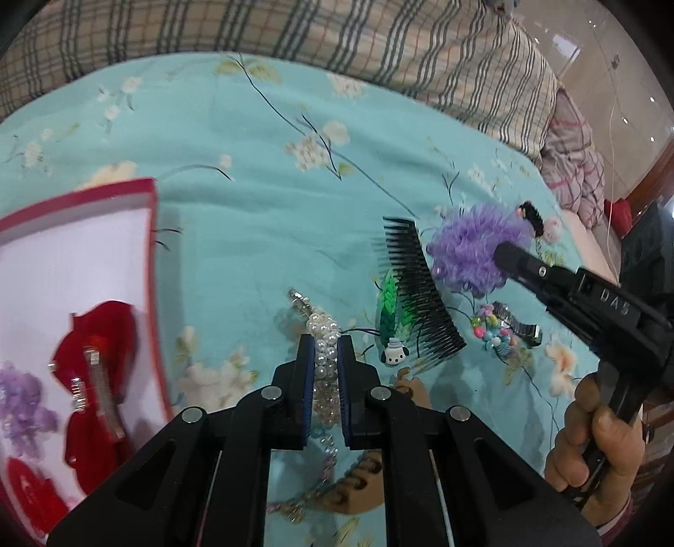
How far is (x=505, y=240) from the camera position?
152mm

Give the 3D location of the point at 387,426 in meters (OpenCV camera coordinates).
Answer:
(0.019, 0.044, 0.066)

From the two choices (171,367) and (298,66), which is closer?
(171,367)

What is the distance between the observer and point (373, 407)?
7.5 cm

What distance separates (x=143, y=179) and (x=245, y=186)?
0.088 meters

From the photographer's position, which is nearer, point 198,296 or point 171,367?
point 171,367

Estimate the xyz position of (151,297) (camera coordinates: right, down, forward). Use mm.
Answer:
(-105, 13, 132)

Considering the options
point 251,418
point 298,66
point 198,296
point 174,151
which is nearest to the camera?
point 251,418

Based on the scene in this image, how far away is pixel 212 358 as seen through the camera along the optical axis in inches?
5.71

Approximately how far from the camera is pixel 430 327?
0.682 ft

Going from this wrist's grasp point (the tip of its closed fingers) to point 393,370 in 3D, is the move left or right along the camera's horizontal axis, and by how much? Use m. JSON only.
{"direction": "right", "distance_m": 0.054}

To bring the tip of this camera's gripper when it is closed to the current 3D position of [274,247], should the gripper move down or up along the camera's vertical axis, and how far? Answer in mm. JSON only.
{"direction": "up", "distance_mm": 57}

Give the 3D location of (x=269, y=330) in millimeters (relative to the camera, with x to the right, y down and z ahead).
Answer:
(-37, 37, 167)

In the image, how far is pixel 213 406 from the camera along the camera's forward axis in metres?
0.133

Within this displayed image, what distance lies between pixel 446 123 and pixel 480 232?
0.315 m

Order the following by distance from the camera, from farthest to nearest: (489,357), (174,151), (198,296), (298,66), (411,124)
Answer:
(411,124) → (298,66) → (489,357) → (174,151) → (198,296)

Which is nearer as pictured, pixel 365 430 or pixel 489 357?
pixel 365 430

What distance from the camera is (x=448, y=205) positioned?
0.896 feet

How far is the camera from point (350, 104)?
27.7cm

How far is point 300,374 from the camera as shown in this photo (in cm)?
8.9

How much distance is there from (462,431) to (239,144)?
0.842ft

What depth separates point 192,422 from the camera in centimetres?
6.2

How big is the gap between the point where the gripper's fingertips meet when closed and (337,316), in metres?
0.065

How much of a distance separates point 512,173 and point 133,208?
1.896 feet

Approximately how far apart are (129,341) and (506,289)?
1.156 feet

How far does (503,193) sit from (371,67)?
283 millimetres

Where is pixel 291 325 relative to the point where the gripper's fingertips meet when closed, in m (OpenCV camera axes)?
(-0.022, -0.001, 0.045)
